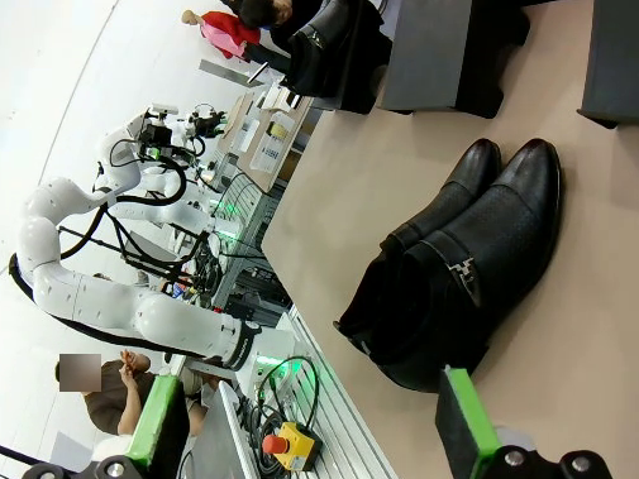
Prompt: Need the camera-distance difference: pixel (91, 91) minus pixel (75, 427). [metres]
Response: 1.34 m, approximately.

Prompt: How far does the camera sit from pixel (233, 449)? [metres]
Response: Its depth is about 1.05 m.

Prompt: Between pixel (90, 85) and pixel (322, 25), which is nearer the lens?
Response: That would be pixel (322, 25).

